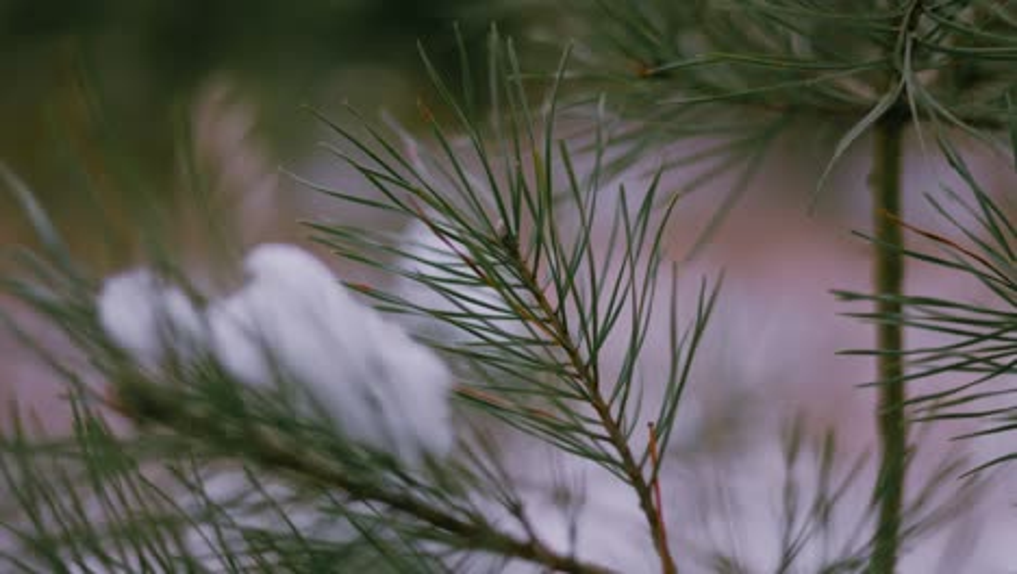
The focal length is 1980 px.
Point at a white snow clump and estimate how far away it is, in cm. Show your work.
Position in the image: (298, 348)
Edges: (111, 279), (450, 414)
Apparent span = √((450 − 111)² + (414 − 279)²) = 365 px
True span ≈ 10.0 cm
Depth = focal length × true span ÷ apparent span = 1980 × 10.0 ÷ 365 = 54.2 cm
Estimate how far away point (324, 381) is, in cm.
54.3
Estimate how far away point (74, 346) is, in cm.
50.6
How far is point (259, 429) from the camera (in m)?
0.537
